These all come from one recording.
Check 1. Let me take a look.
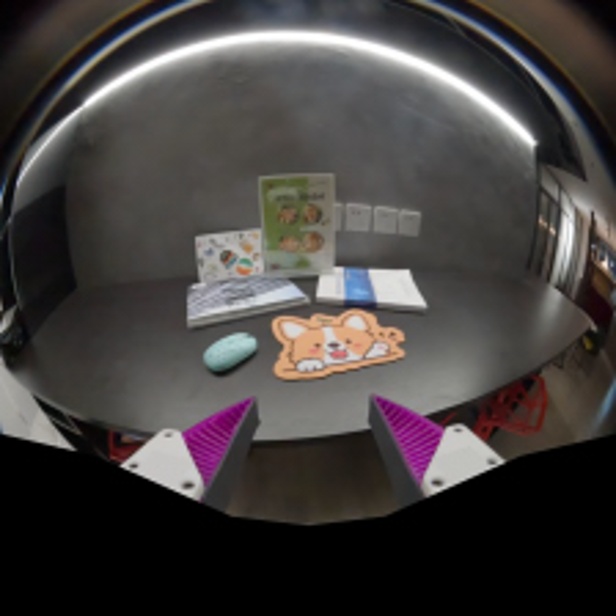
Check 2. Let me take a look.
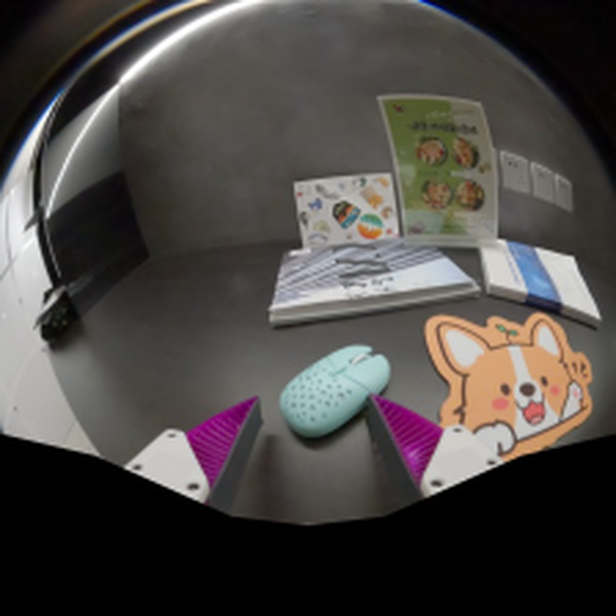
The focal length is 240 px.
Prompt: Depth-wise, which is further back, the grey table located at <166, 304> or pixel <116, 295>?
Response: pixel <116, 295>

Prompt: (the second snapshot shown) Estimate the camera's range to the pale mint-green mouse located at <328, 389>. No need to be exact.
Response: 17 centimeters

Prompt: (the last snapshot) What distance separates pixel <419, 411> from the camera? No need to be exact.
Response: 18 centimeters

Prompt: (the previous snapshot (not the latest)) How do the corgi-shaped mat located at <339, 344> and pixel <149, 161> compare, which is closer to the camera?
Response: the corgi-shaped mat located at <339, 344>

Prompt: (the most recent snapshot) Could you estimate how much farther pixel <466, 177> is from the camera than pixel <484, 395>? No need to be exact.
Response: 15 centimeters

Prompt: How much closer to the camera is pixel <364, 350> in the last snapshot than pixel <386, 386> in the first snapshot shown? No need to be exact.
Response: 16 centimeters

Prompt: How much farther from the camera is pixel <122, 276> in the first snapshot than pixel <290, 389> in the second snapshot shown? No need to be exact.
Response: 53 centimeters

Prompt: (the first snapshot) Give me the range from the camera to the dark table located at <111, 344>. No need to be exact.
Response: 41 centimeters

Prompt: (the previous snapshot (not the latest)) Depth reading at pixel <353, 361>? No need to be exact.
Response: 42 centimeters

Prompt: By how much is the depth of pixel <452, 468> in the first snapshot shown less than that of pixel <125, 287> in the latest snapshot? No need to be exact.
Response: 55 centimeters

